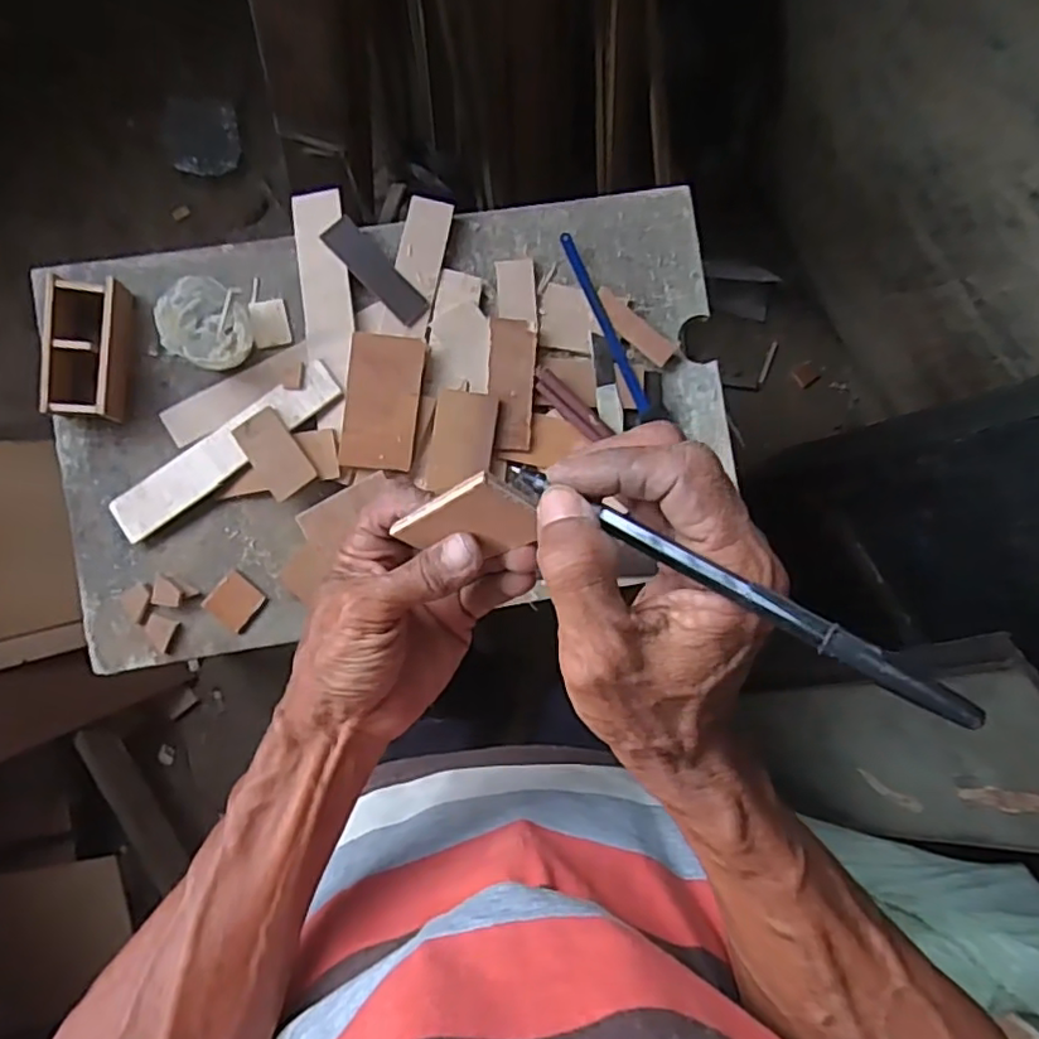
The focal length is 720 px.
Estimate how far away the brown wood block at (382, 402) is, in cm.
61.2
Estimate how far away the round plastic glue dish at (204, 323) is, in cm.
59.4
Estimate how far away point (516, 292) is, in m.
0.641
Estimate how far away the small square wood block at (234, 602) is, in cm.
61.7
